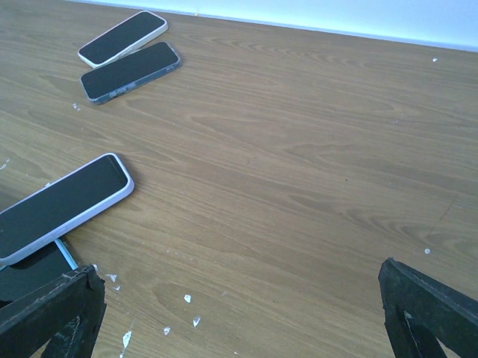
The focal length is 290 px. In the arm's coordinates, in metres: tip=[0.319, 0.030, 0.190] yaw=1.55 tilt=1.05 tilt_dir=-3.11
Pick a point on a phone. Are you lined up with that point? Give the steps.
Phone: at (52, 212)
Where the gripper would land if lowered vertically: (264, 336)
Offset right in the picture ≈ -0.222 m
Offset up in the picture ≈ 0.122 m
Picture right, in the arm's axes = (cos(yaw), sin(yaw)) = (cos(1.55), sin(1.55)) = (0.021, 1.000)
Picture up, in the arm's axes = (-sin(yaw), cos(yaw)) = (-1.000, 0.021)
Move = offset right × picture right + offset up × picture up = -0.222 × (0.021, 1.000) + 0.122 × (-1.000, 0.021) = (-0.127, -0.219) m
Target = tip + move = (0.319, 0.030) + (-0.127, -0.219) = (0.192, -0.189) m
Length of the move = √((-0.127)² + (-0.219)²) = 0.253 m
Lined up (within 0.02 m)? 0.253 ≥ 0.02, so no
